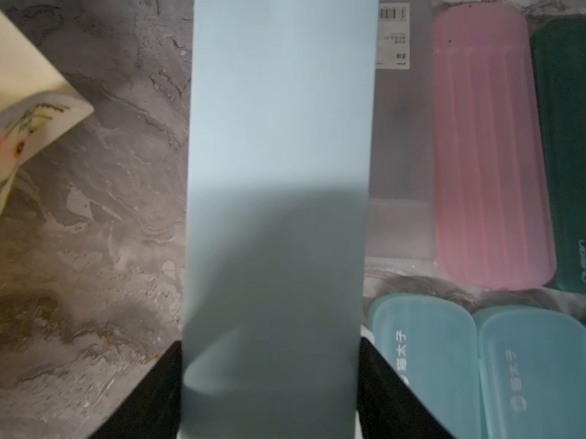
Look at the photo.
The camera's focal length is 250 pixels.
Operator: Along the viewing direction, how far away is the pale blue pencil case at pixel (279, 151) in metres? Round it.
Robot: The pale blue pencil case at pixel (279, 151) is at a depth of 0.07 m.
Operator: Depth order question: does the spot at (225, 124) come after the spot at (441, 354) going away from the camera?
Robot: no
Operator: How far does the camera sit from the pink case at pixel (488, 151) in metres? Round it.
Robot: The distance from the camera to the pink case at pixel (488, 151) comes out to 0.21 m.
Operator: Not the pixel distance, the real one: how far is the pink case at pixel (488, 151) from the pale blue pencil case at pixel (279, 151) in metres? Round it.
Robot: The direct distance between the pink case at pixel (488, 151) and the pale blue pencil case at pixel (279, 151) works out to 0.22 m.
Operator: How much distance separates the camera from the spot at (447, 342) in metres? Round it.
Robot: From where the picture was taken, the spot at (447, 342) is about 0.20 m away.
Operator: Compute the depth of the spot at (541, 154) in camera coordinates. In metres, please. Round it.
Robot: The spot at (541, 154) lies at roughly 0.21 m from the camera.
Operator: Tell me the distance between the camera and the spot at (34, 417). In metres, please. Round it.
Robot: In this image, the depth of the spot at (34, 417) is roughly 0.19 m.
